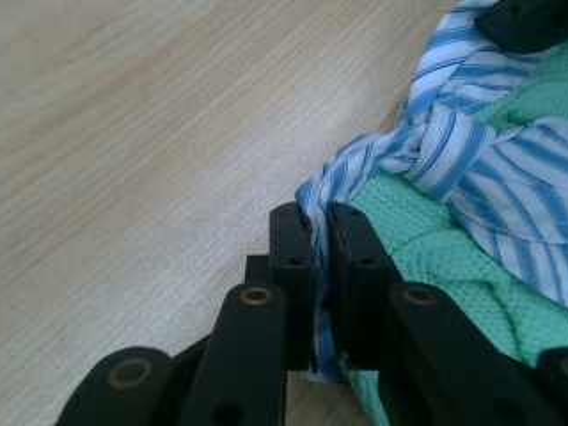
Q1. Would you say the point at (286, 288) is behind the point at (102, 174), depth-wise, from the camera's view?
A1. no

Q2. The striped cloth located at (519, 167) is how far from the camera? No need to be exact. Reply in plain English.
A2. I'd estimate 0.11 metres.

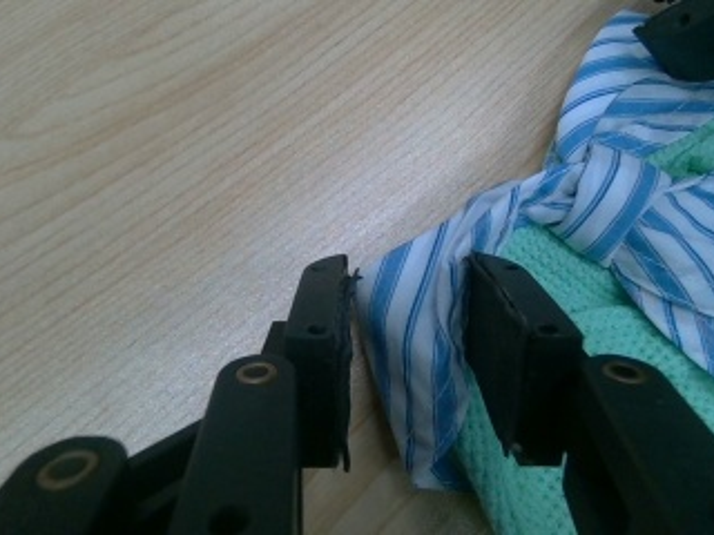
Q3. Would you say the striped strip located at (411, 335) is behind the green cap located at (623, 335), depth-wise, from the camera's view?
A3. no

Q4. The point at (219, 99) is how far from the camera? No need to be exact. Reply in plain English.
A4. I'd estimate 0.13 metres.

